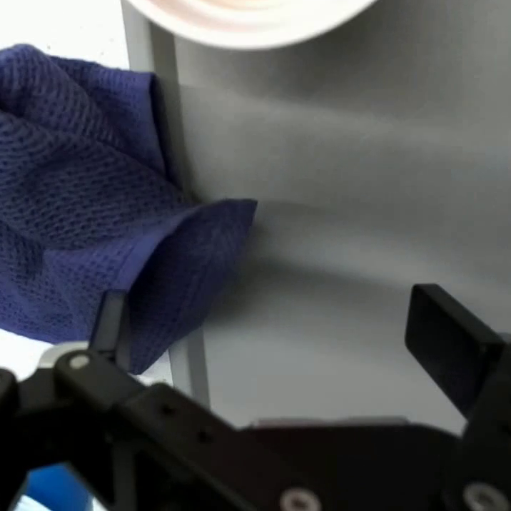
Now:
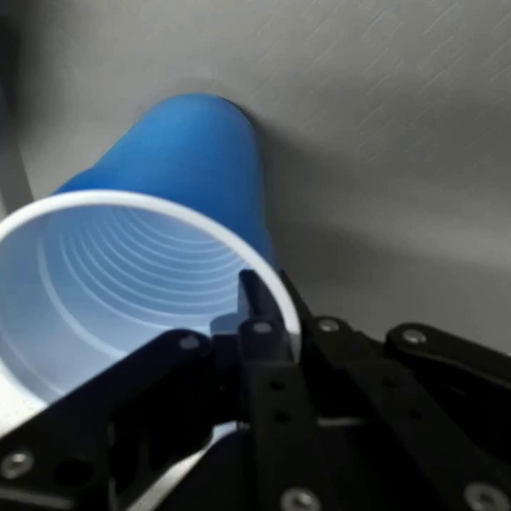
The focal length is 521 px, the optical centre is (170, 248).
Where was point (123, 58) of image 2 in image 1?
[298, 265]
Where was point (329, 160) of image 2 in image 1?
hidden
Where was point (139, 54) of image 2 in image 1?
[311, 263]
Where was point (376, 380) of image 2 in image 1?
on the gripper
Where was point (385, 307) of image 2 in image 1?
hidden
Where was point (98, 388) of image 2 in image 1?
on the gripper
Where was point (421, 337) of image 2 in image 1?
on the gripper
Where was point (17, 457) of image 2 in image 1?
on the gripper
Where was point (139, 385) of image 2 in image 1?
on the gripper
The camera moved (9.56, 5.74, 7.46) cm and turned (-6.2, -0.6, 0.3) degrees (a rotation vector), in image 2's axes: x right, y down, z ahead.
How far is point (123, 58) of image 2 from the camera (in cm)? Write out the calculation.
In image 1: (298, 265)
Lens distortion: small
Without the rotation = (298, 265) rotated by (6.2, 0.6, -0.3) degrees = (304, 208)
Disparity in x = 304 - 123 = 181 px
Pixels from centre = 304 - 170 = 134 px
Depth = (focal length · move right - pixels from centre · move ahead) / disparity = (521 · 9.56 - 134 · 7.46) / 181 = (4980.76 - 999.64) / 181 = 3981.12 / 181 = 22.0 cm
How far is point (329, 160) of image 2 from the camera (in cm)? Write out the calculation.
In image 1: hidden, so can't triangulate
Depth by eye ≈ 22.9 cm
